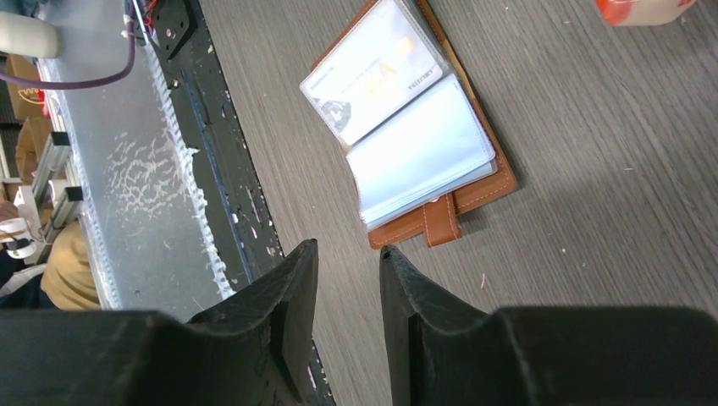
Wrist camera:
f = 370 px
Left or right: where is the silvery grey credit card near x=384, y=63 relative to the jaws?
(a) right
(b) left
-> a
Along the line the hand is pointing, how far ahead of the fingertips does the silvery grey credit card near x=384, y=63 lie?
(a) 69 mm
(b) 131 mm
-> b
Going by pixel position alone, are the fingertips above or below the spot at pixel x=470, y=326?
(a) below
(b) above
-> b
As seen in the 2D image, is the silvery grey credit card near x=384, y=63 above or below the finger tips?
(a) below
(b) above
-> b
